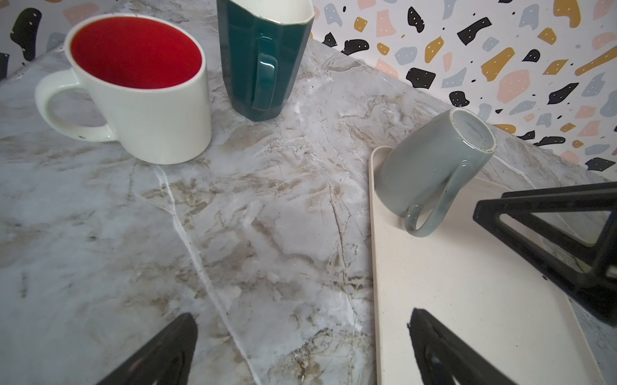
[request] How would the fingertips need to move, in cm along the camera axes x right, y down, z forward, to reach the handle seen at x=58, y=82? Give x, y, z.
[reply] [-16.0, -12.3, 4.5]
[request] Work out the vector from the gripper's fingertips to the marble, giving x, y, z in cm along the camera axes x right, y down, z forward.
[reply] [-6.6, -1.9, 10.1]
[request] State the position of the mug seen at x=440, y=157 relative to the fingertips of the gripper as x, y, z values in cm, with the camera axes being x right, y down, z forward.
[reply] [12.3, -8.8, 10.1]
